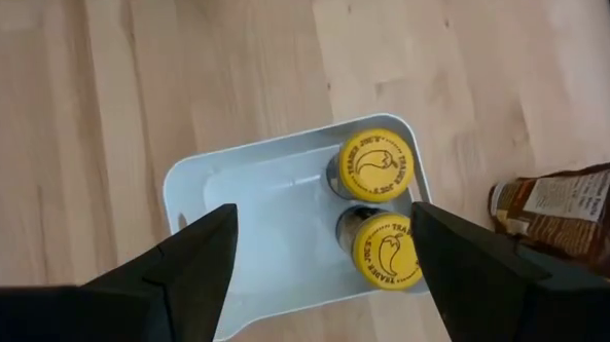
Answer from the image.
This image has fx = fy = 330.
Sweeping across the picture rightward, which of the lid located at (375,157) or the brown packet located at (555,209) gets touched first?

The lid.

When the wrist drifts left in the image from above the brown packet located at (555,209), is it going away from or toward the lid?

Toward.

